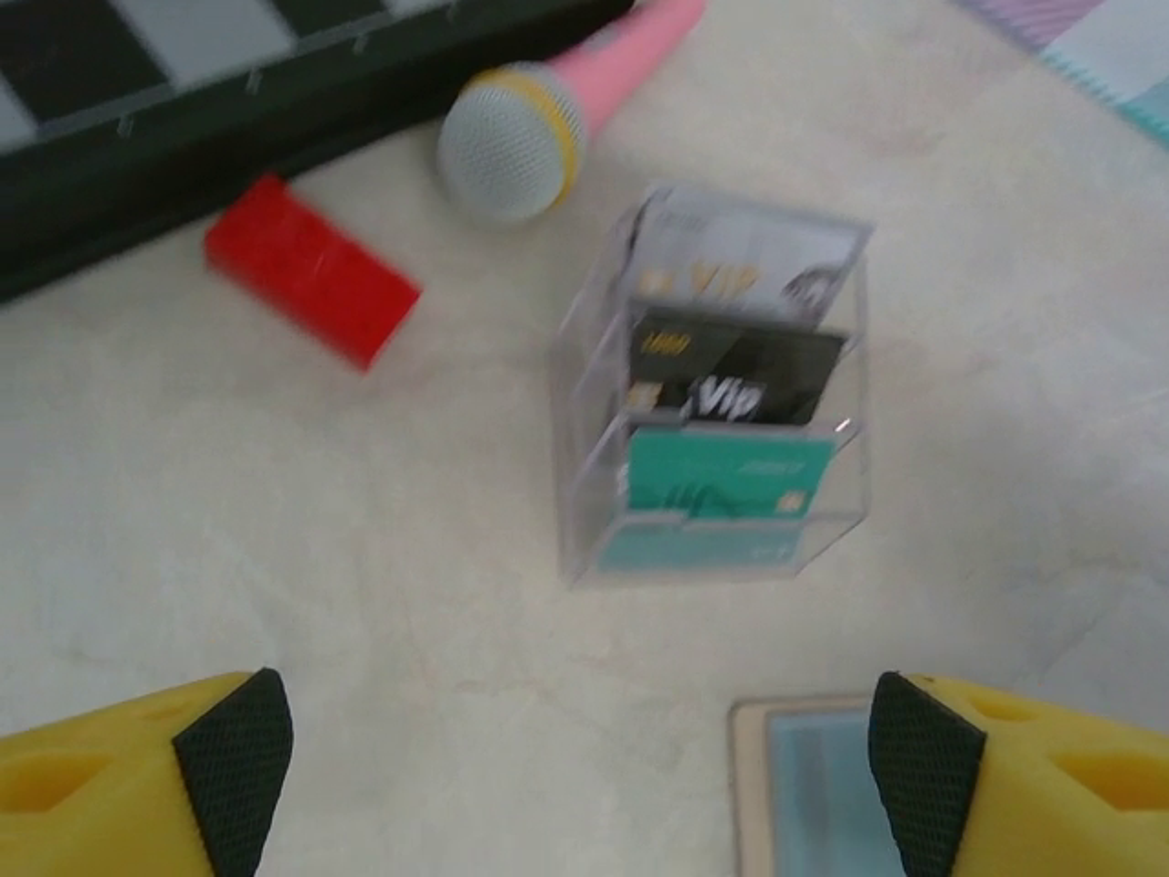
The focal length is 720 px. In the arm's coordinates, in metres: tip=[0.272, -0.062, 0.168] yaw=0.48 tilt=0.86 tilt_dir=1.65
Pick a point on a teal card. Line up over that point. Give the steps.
Teal card: at (713, 475)
Where the gripper would land: (377, 690)
Offset right in the image ≈ 0.104 m
Offset up in the image ≈ 0.071 m
Image right, in the arm's axes = (cos(yaw), sin(yaw)) = (cos(0.48), sin(0.48)) = (0.887, 0.462)
Image up, in the arm's axes = (-sin(yaw), cos(yaw)) = (-0.462, 0.887)
Move = offset right × image right + offset up × image up = 0.104 × (0.887, 0.462) + 0.071 × (-0.462, 0.887) = (0.059, 0.111) m
New position = tip + move = (0.272, -0.062) + (0.059, 0.111) = (0.331, 0.049) m
Length of the move = √(0.059² + 0.111²) = 0.126 m
Already lined up (within 0.02 m)? 0.126 ≥ 0.02, so no
